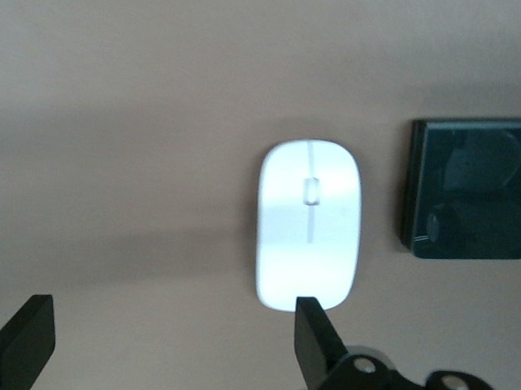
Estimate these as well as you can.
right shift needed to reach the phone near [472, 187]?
yes
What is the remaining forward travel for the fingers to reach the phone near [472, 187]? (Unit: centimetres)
~7.4 cm
